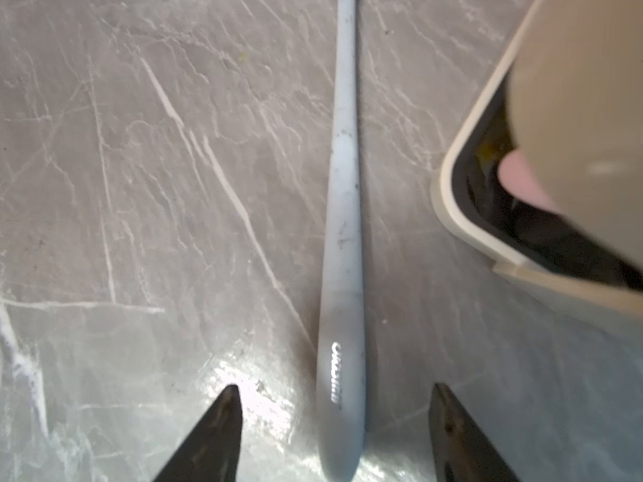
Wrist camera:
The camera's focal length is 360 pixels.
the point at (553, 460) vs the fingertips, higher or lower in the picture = lower
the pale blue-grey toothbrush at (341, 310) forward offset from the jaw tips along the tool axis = 0.023 m
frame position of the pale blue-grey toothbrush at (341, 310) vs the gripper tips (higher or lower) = higher
